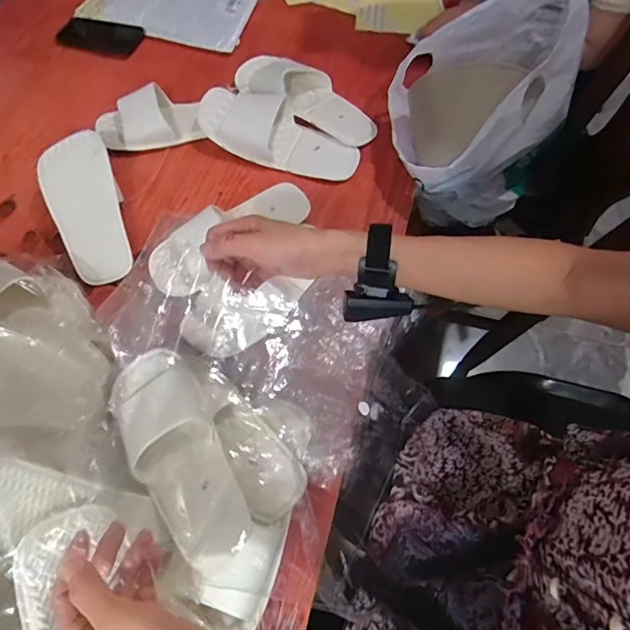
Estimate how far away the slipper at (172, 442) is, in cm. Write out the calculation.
Edge pixels: (141, 355), (213, 556)
Real size across the view ≈ 21.9 cm
Apparent size = √((213 - 141)² + (556 - 355)²) = 214 px
Focal length ≈ 460 px
Distance from the camera = focal length × real size / apparent size = 460 × 21.9 / 214 = 47.1 cm
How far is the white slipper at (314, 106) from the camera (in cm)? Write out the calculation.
Edge pixels: (242, 64), (377, 132)
Real size across the view ≈ 25.3 cm
Apparent size = √((377 - 242)² + (132 - 64)²) = 151 px
Distance from the camera = focal length × real size / apparent size = 460 × 25.3 / 151 = 77.1 cm
